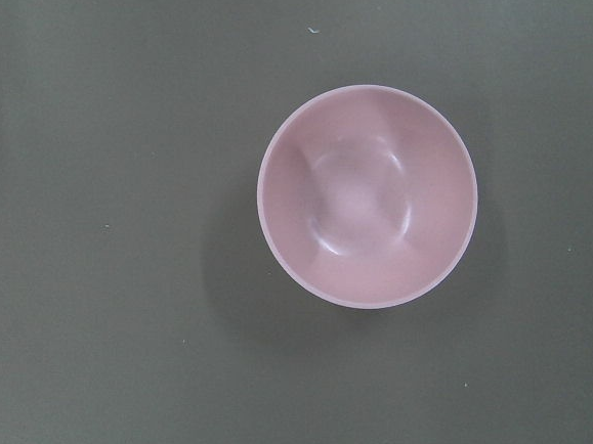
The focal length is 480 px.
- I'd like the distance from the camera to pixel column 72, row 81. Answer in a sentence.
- Seen from the camera, pixel column 72, row 81 lies at a depth of 32.1 cm.
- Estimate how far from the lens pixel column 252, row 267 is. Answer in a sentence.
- From the viewpoint of this photo, pixel column 252, row 267 is 33.0 cm away.
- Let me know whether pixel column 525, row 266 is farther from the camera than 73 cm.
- no
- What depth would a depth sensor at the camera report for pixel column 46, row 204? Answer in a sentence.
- The camera depth at pixel column 46, row 204 is 31.7 cm.
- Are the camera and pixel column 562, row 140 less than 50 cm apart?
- yes
